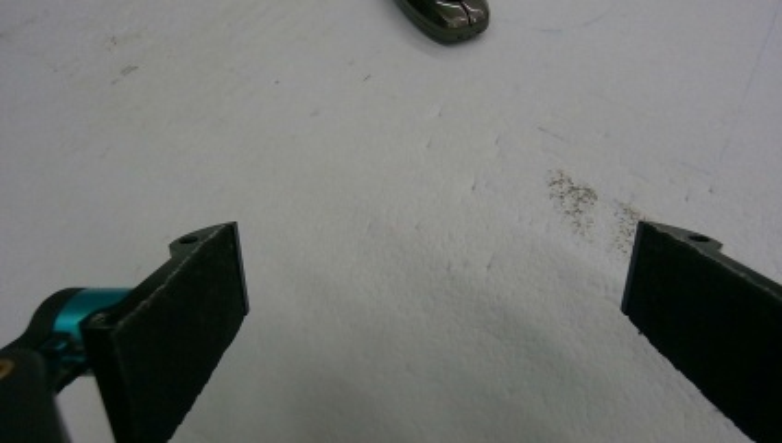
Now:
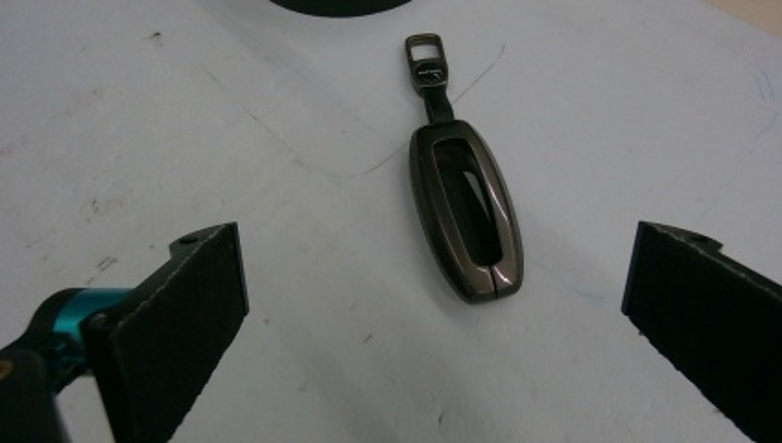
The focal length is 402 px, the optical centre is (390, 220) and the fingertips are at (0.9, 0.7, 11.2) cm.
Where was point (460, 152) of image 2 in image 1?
out of view
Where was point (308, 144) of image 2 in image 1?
out of view
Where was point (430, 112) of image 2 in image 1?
out of view
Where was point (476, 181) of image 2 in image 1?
out of view
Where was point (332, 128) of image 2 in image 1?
out of view
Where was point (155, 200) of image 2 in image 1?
[168, 30]
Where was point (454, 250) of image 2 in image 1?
out of view
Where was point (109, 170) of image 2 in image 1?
[125, 20]
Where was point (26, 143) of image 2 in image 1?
[48, 15]
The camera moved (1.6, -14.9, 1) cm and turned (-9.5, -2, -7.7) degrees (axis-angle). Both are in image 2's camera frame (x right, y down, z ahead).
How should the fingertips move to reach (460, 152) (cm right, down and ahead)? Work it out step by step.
Same point in image 1: out of view, so can't triangulate
Depth ~ 18.4 cm
Right of the camera = (x - centre x) * depth / focal length = (460 - 390) * 18.4 / 402 = 3.2 cm
Down from the camera = (y - centre y) * depth / focal length = (152 - 220) * 18.4 / 402 = -3.1 cm
Offset = (right, down, depth) - fingertips = (3.2, -3.1, 18.4) - (0.9, 0.7, 11.2) = (2.3, -3.8, 7.2) cm
Between the fingers? no
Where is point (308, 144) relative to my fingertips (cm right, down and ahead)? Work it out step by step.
Same point in image 1: out of view, so can't triangulate
Depth ~ 20.8 cm
Right of the camera = (x - centre x) * depth / focal length = (308 - 390) * 20.8 / 402 = -4.2 cm
Down from the camera = (y - centre y) * depth / focal length = (144 - 220) * 20.8 / 402 = -3.9 cm
Offset = (right, down, depth) - fingertips = (-4.2, -3.9, 20.8) - (0.9, 0.7, 11.2) = (-5.1, -4.6, 9.6) cm
Between the fingers? no
